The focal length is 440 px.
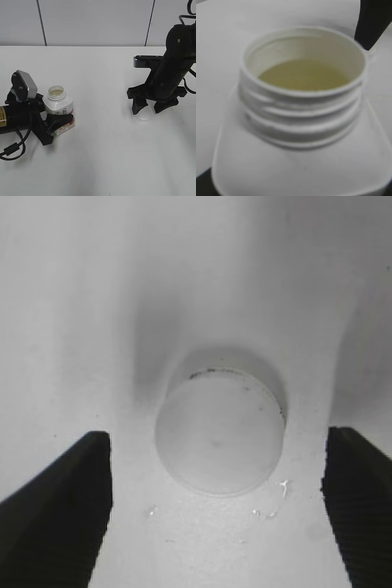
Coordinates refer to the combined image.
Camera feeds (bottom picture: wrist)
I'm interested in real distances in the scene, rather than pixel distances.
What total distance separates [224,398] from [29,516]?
0.074m

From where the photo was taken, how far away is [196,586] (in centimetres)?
17.1

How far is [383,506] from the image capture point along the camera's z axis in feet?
0.275

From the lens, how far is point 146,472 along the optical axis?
0.157 meters

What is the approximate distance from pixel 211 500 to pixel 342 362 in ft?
0.218

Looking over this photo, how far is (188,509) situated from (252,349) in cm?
6.4

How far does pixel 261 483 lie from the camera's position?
14.8 centimetres

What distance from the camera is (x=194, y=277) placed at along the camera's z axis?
130 millimetres

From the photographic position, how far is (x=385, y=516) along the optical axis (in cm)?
8.3

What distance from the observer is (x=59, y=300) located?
14.1 cm

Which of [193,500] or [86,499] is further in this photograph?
[193,500]

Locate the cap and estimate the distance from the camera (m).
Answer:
[220, 432], 0.146 m

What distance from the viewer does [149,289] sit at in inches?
5.26

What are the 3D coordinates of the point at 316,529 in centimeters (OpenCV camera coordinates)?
(4.1, 4.7, 15.2)

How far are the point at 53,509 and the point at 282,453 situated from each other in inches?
3.14

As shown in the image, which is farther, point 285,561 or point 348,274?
point 285,561

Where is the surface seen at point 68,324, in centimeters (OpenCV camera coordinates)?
(-4.1, -2.2, 14.3)

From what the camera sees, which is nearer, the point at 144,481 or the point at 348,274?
the point at 348,274
